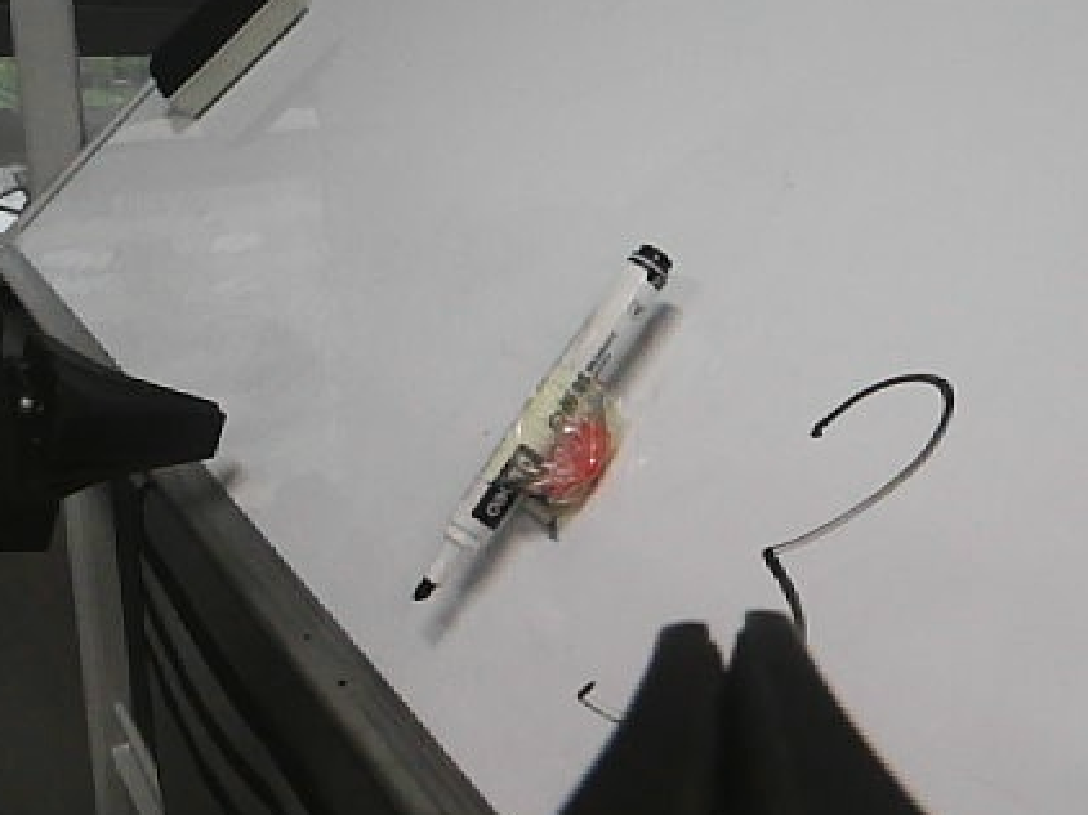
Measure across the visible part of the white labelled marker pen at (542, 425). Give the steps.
Real size ≈ 13.7 cm
Endpoints: (419, 598), (664, 254)
Apparent size = √((664 − 419)² + (598 − 254)²) = 422 px
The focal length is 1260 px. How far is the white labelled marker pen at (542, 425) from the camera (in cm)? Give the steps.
Depth = focal length × real size / apparent size = 1260 × 13.7 / 422 = 40.9 cm
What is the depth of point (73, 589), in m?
1.08
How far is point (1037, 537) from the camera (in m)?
0.31
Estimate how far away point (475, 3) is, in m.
0.68
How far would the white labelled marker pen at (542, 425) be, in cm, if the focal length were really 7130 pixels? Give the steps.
Depth = focal length × real size / apparent size = 7130 × 13.7 / 422 = 231.5 cm
